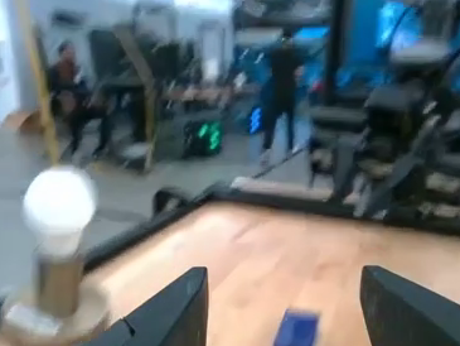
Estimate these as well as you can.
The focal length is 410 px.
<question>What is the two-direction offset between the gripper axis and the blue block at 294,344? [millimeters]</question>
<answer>The gripper should go 33 mm right and 184 mm down.</answer>
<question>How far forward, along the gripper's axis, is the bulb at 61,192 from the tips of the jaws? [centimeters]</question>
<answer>The bulb at 61,192: 23.5 cm.</answer>
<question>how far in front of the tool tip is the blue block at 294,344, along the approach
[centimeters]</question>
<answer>The blue block at 294,344 is 20.7 cm ahead.</answer>
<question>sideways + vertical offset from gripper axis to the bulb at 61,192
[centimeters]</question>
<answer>The alignment correction needed for the bulb at 61,192 in the gripper's own frame is 16.8 cm left and 5.0 cm down.</answer>
